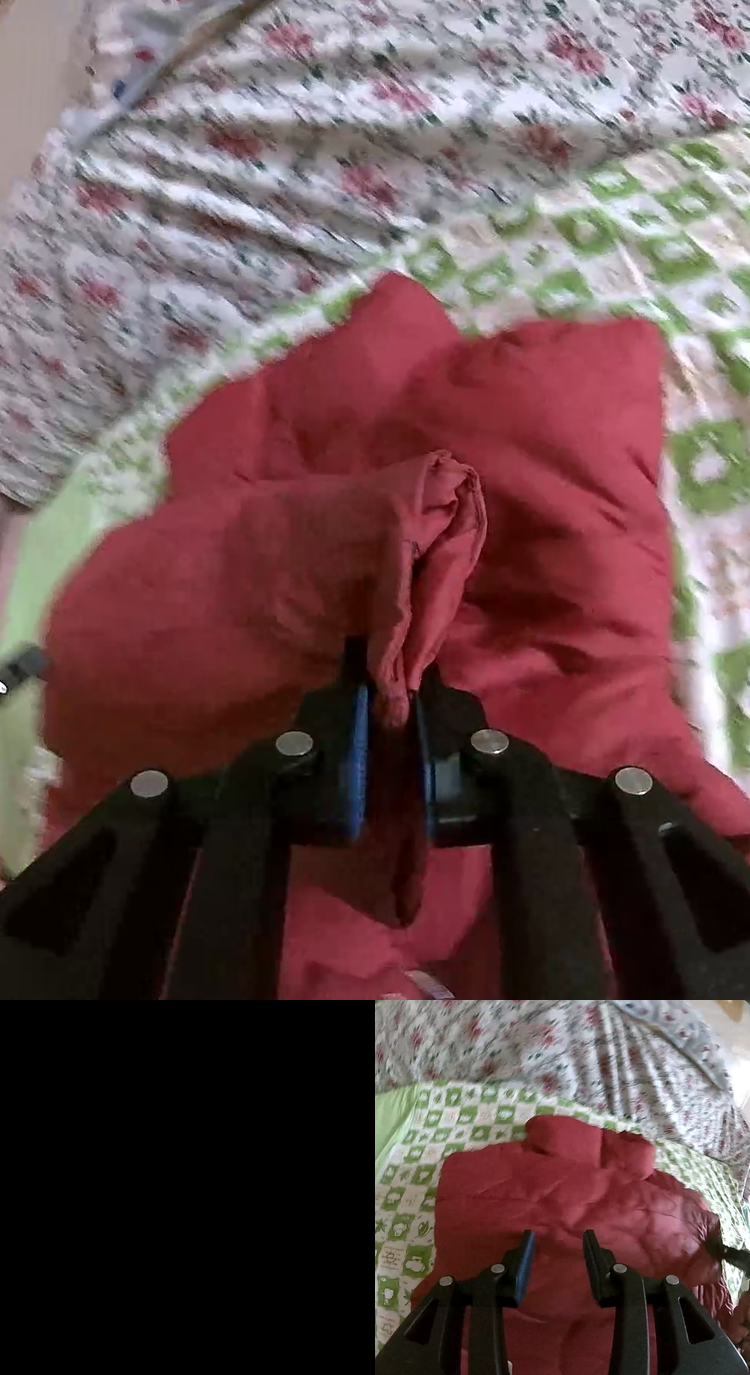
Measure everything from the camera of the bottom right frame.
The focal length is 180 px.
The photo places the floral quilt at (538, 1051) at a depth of 27 centimeters.
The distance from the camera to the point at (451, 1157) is 19 centimeters.
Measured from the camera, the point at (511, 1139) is 32 centimeters away.
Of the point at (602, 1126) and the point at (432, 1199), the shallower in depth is the point at (432, 1199).
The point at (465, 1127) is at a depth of 30 centimeters.
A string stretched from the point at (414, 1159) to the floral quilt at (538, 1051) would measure 30 centimeters.
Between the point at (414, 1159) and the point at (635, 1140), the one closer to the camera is the point at (414, 1159).
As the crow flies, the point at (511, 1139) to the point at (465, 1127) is 10 centimeters.
